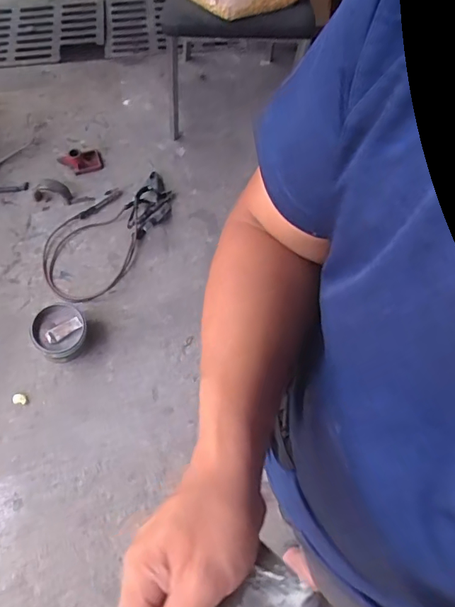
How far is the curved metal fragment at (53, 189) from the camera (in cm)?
160.9
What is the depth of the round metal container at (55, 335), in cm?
138.6
